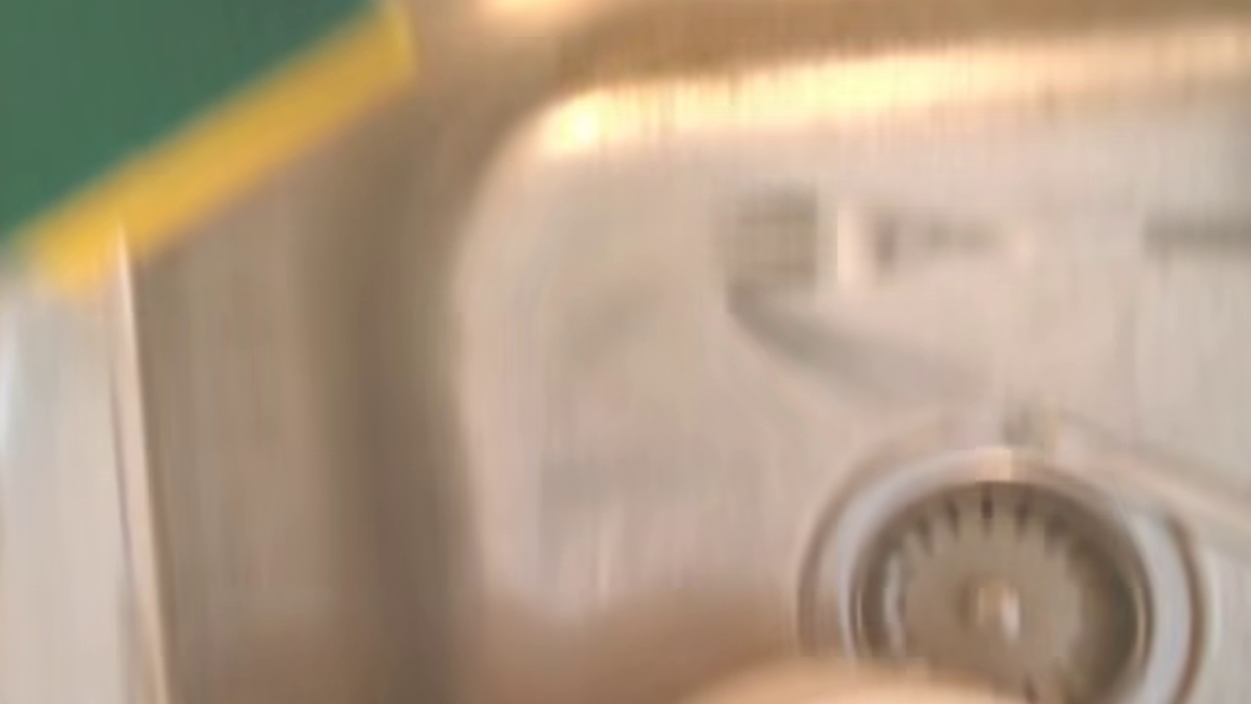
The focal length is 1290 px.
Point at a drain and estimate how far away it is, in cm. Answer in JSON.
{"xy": [985, 569], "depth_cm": 36.8}
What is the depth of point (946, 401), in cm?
36.9
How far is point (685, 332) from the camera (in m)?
0.37
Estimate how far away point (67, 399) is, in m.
0.36
